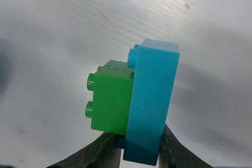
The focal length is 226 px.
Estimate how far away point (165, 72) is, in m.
0.104
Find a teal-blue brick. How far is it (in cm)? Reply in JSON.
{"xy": [151, 102], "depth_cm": 10.9}
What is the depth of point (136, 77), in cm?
10.5
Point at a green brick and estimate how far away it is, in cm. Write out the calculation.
Position in the image: (110, 105)
Endpoints: (93, 94), (130, 99)
Span in pixels = √((130 - 93)² + (99 - 94)²) = 37 px
Actual span ≈ 1.8 cm
Distance = focal length · actual span / span in pixels = 226 · 1.8 / 37 = 11.0 cm
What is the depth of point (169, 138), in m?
0.113
